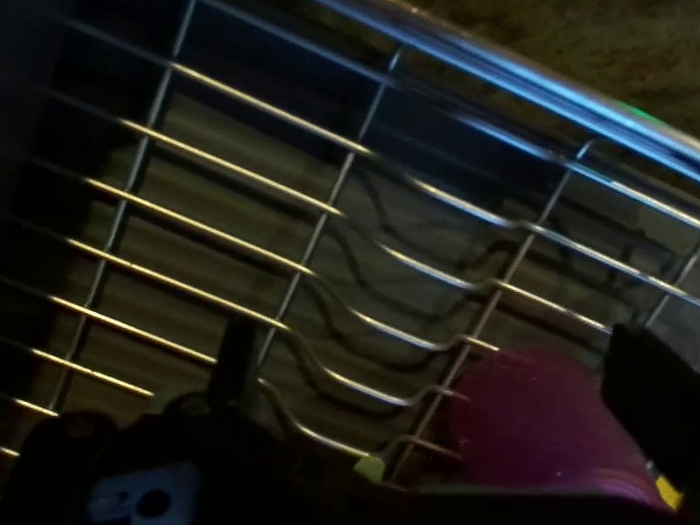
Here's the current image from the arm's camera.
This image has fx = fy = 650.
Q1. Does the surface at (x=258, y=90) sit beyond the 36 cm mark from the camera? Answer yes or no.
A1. no

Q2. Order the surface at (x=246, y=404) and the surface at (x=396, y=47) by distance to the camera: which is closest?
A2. the surface at (x=246, y=404)

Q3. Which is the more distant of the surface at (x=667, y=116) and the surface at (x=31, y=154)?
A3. the surface at (x=667, y=116)

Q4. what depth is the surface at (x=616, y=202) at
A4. 31.8 cm

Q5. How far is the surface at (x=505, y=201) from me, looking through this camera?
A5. 31.1 cm

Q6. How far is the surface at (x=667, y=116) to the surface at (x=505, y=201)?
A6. 10.1 cm

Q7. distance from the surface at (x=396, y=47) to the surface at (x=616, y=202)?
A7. 13.2 cm

